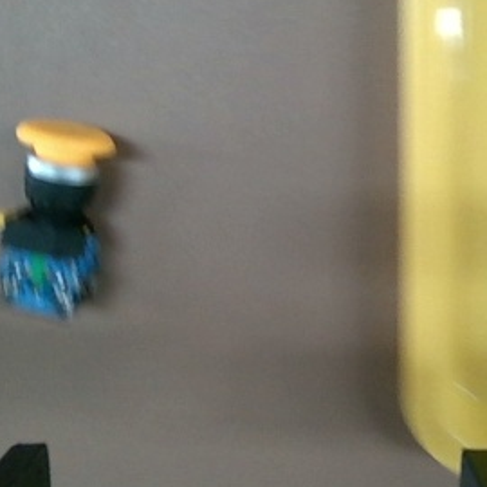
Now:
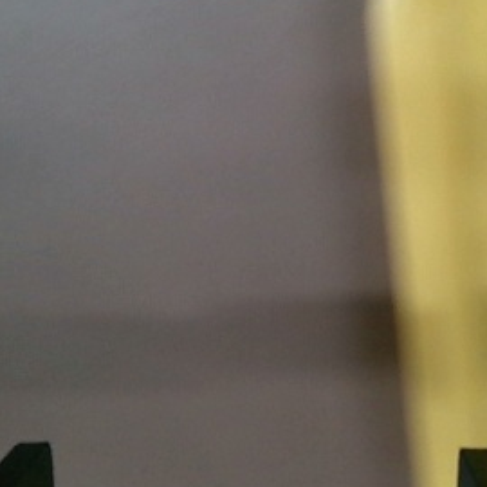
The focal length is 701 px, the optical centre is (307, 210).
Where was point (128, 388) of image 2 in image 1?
[130, 259]
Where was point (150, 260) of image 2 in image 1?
[169, 132]
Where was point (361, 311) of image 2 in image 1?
[361, 197]
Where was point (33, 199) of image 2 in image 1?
[65, 63]
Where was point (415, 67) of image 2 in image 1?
out of view
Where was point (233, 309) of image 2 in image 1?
[241, 186]
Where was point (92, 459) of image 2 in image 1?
[85, 329]
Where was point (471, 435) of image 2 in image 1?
[453, 324]
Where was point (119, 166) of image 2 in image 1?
[152, 39]
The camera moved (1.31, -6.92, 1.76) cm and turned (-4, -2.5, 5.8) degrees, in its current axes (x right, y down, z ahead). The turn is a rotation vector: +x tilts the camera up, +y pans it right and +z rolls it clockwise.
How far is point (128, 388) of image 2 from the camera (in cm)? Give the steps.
Same point in image 1: (130, 259)
Lens distortion: small
Without the rotation = (130, 259) rotated by (4, 2.5, -5.8) degrees = (166, 226)
Shift in y = 226 - 388 = -162 px
Pixels from centre = 226 - 210 = 16 px
Depth = (focal length * move down - pixels from centre * move ahead) / shift = (701 * (-6.92) - 16 * 1.76) / (-162) = (-4850.92 - 28.16) / (-162) = -4879.08 / (-162) = 30.1 cm
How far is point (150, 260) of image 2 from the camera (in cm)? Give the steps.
Same point in image 1: (169, 132)
Lens distortion: small
Without the rotation = (169, 132) rotated by (4, 2.5, -5.8) degrees = (190, 96)
Shift in y = 96 - 260 = -164 px
Pixels from centre = 96 - 210 = -114 px
Depth = (focal length * move down - pixels from centre * move ahead) / shift = (701 * (-6.92) - (-114) * 1.76) / (-164) = (-4850.92 - (-200.64)) / (-164) = -4650.28 / (-164) = 28.4 cm
